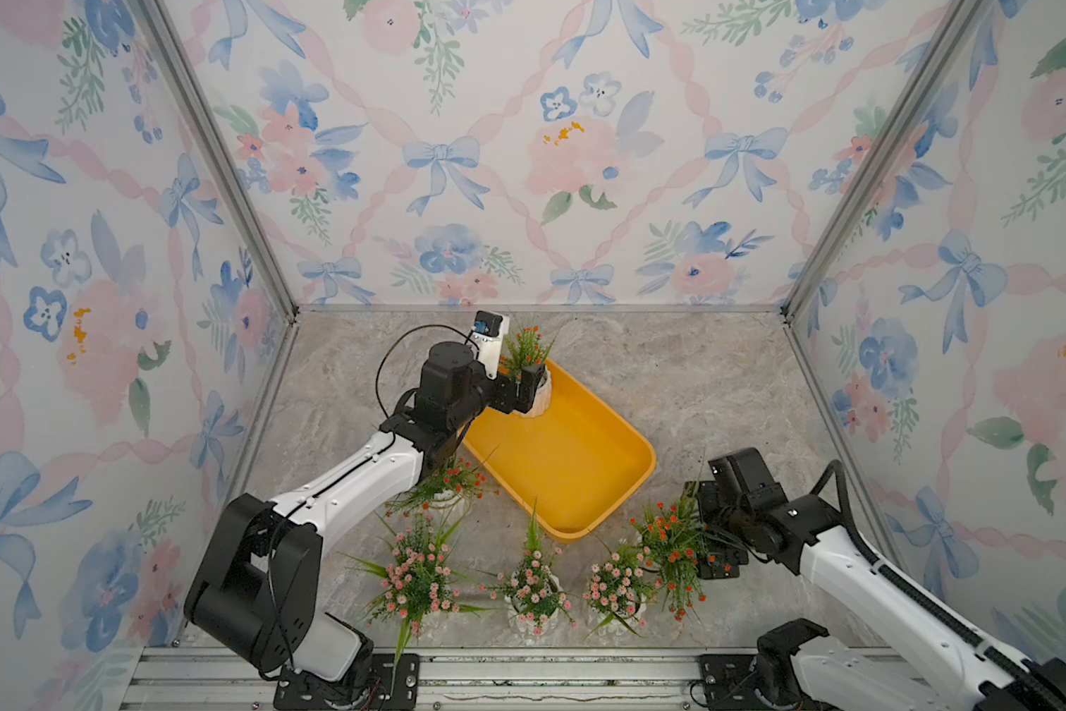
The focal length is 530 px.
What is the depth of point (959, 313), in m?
0.808
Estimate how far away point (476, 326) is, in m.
0.709
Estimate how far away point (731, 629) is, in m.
0.807
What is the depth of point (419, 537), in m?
0.765
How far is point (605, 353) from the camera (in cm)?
115.0
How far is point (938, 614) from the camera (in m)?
0.466
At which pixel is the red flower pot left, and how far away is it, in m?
(444, 497), 0.875 m
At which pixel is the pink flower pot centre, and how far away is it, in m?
(534, 597), 0.687 m
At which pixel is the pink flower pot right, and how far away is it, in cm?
(617, 592), 70.0 cm
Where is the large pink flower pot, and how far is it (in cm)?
(419, 581), 69.3 cm
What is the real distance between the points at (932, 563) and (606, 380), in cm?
61.8
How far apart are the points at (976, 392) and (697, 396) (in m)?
0.429
